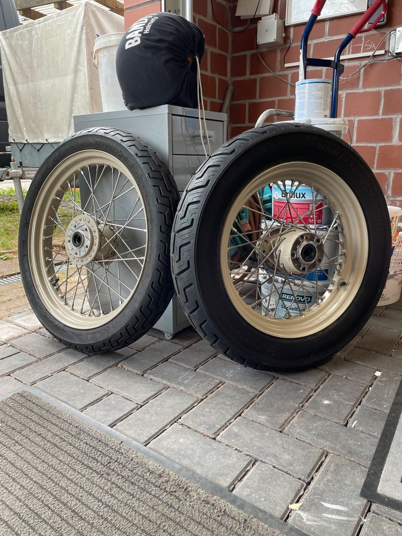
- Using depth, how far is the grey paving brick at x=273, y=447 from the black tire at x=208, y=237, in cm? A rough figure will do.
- 52 centimeters
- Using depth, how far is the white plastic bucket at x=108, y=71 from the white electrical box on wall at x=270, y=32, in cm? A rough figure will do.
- 71 centimeters
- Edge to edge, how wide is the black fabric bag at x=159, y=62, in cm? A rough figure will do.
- 27 centimeters
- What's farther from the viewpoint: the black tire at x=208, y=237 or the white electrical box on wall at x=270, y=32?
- the white electrical box on wall
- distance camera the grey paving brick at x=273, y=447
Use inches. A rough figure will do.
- 50 inches
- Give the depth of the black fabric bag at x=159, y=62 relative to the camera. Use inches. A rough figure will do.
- 62 inches
